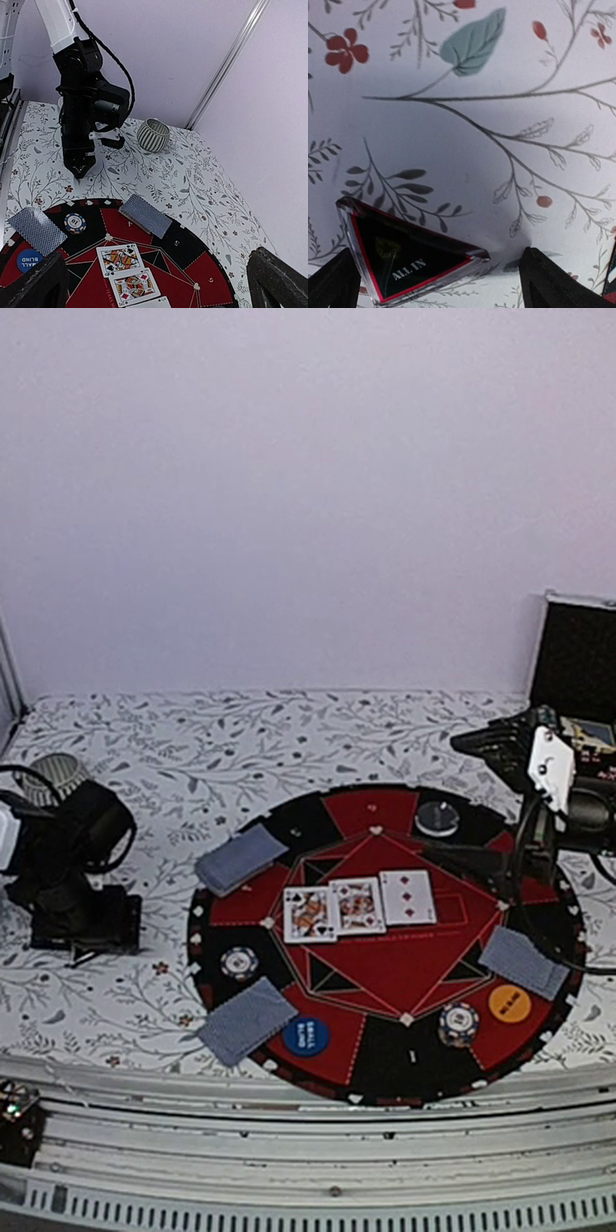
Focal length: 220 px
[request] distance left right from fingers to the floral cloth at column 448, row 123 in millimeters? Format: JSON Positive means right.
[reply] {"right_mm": 3}
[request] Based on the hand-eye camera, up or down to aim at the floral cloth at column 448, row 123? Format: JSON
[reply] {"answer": "up"}
